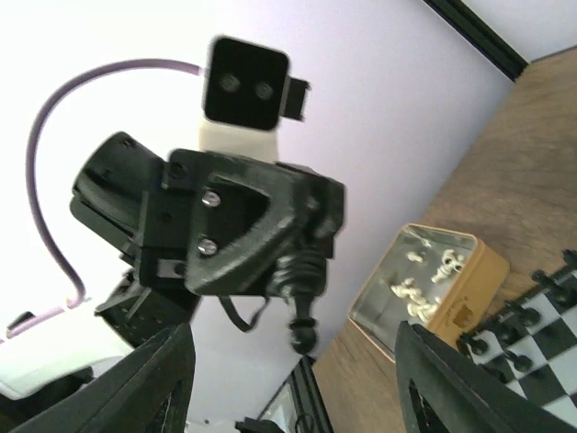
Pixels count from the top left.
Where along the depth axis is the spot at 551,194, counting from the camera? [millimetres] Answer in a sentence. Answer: The spot at 551,194 appears at a camera distance of 438 millimetres.
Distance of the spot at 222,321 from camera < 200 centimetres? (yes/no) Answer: yes
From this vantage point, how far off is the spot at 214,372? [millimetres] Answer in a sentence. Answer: The camera sees the spot at 214,372 at a depth of 744 millimetres.
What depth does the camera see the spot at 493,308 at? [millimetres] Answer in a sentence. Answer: From the lens, the spot at 493,308 is about 414 millimetres away.
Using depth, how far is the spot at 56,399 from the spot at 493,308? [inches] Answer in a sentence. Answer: The actual distance between the spot at 56,399 and the spot at 493,308 is close to 19.8 inches.
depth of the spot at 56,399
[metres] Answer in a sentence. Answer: The spot at 56,399 appears at a camera distance of 0.388 metres.
